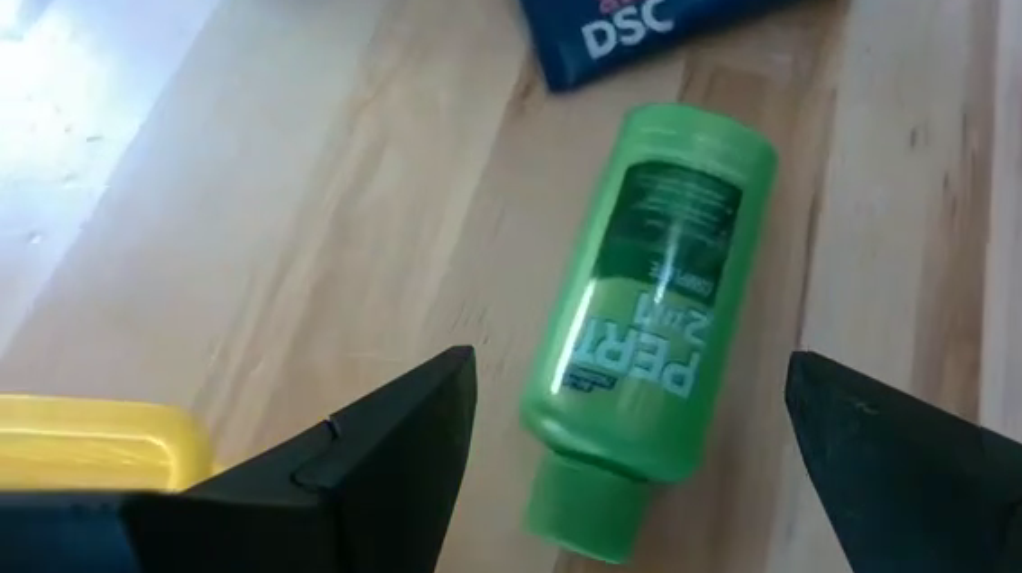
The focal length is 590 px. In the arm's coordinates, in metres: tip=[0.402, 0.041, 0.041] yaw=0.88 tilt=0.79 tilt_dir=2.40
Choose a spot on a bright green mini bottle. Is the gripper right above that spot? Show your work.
Bright green mini bottle: pixel (651, 316)
Spot straight below the gripper: (631, 392)
Offset right in the picture ~ 0.004 m
Offset up in the picture ~ 0.015 m
Picture right, in the arm's axes = (cos(yaw), sin(yaw)) = (cos(0.88), sin(0.88)) = (0.637, 0.771)
Picture up, in the arm's axes = (-sin(yaw), cos(yaw)) = (-0.771, 0.637)
Move = offset right * picture right + offset up * picture up = 0.004 * (0.637, 0.771) + 0.015 * (-0.771, 0.637) = (-0.009, 0.013) m
New position = tip + move = (0.402, 0.041) + (-0.009, 0.013) = (0.393, 0.054) m
Distance to move = sqrt((-0.009)**2 + 0.013**2) = 0.016 m
Lined up (within 0.02 m)? 0.016 < 0.02, so yes
